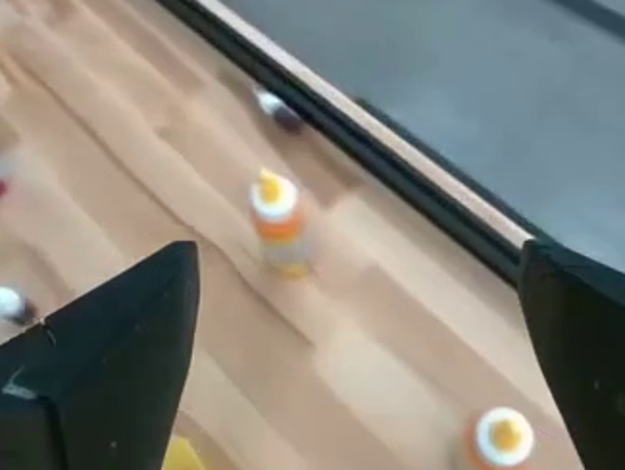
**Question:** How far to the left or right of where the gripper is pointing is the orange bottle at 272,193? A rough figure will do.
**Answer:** left 4 centimetres

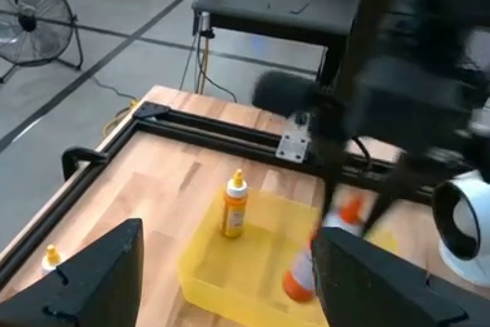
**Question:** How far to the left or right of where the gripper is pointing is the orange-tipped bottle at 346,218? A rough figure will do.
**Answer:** right 10 centimetres

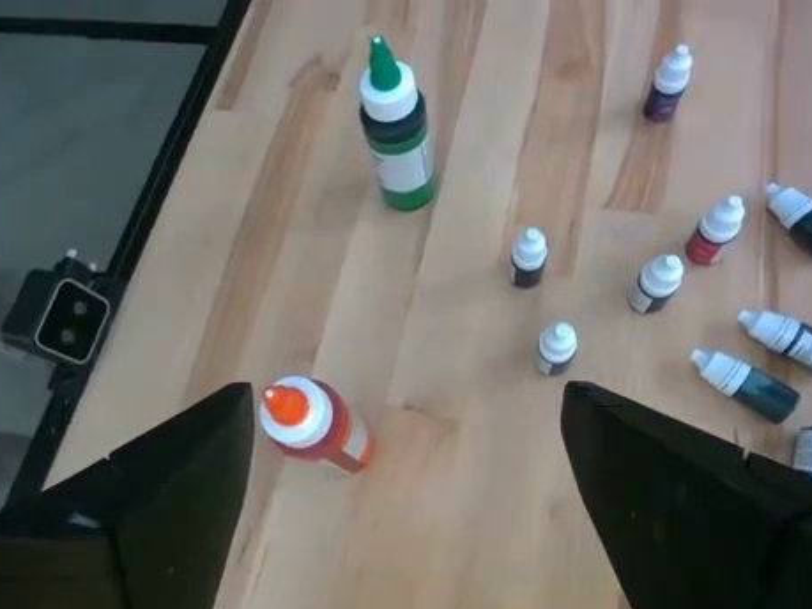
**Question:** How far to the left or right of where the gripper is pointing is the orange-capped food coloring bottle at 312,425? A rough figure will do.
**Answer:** left 3 centimetres

